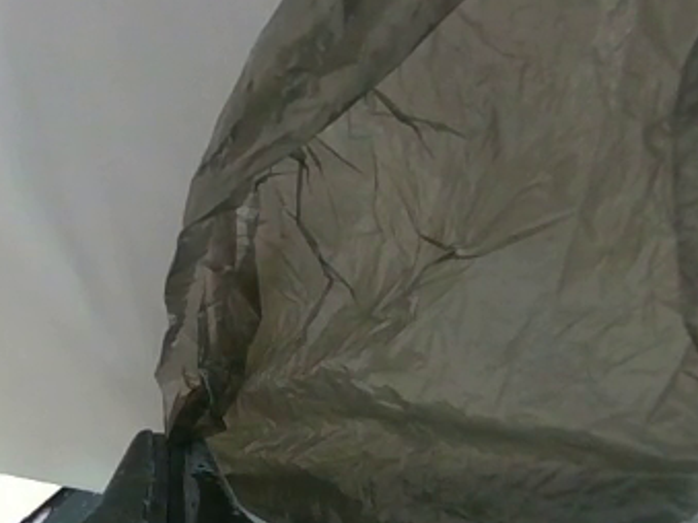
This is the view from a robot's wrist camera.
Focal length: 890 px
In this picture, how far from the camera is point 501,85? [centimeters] Approx. 12.4 cm.
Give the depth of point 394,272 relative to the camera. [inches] Approx. 5.2 in.
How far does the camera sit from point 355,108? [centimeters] Approx. 12.8 cm.
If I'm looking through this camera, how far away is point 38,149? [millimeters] Approx. 149 mm.
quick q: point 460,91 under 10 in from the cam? Yes.
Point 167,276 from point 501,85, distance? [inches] Approx. 2.4 in.
